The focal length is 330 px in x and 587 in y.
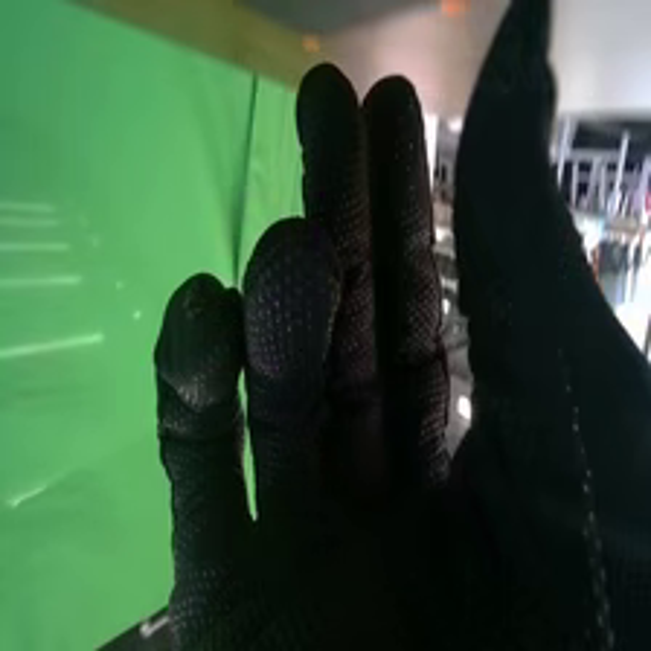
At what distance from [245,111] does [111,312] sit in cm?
55.2

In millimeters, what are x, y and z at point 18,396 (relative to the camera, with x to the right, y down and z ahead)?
(-802, 107, 844)

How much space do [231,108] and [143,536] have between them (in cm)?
87.8

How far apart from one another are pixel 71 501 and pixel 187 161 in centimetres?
67.7

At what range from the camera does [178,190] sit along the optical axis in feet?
3.32

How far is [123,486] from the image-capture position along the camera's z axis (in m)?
1.06

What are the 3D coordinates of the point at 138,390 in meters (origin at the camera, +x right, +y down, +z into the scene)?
(-0.598, 0.120, 1.024)

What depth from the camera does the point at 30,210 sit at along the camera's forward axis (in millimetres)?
814

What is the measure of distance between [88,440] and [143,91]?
0.59 metres

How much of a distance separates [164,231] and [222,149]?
239 mm

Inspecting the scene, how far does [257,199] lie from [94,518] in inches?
30.79

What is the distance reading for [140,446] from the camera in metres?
1.08

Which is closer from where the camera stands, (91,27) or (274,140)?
(91,27)

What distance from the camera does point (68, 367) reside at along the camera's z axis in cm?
90.2

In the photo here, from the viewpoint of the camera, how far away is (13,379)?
83.2cm

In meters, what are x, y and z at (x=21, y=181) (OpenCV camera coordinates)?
(-0.751, -0.195, 0.798)

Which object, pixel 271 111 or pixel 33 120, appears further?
pixel 271 111

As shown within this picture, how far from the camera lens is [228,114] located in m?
1.08

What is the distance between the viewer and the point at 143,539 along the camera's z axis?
1.14 metres

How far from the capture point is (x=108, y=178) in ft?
2.92
